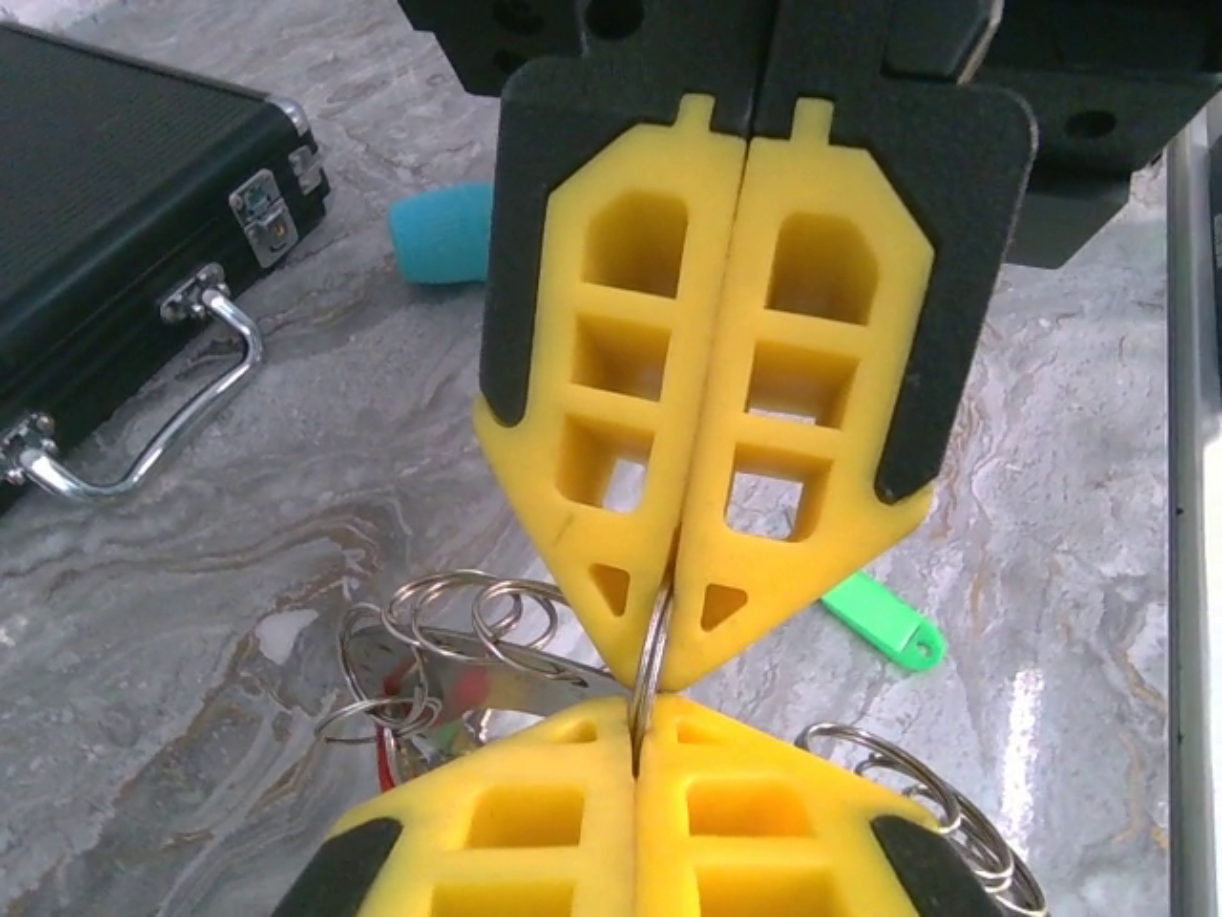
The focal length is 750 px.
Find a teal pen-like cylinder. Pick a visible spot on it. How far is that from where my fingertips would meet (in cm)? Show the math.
Where the fingertips would meet: at (630, 741), depth ≈ 9.3 cm
Teal pen-like cylinder: at (440, 228), depth ≈ 33.7 cm
Ahead = object depth − fingertip depth = 33.7 − 9.3 = 24.4 cm
Right of the fingertips ≈ -8.3 cm
Down from the fingertips ≈ -13.9 cm
Straight-line distance = √(ahead² + right² + down²) = √(24.4² + (-8.3)² + (-13.9)²) = 29.3 cm
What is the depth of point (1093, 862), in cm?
22.3
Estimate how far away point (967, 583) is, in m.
0.275
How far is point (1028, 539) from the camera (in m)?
0.286
